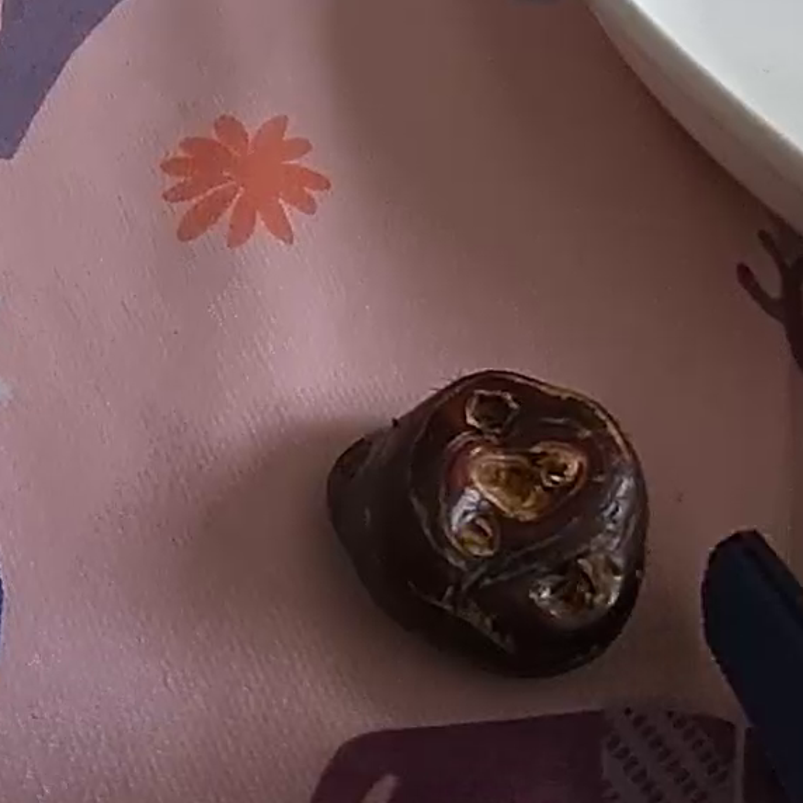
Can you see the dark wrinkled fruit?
Yes
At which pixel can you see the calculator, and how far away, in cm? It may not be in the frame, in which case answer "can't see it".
can't see it
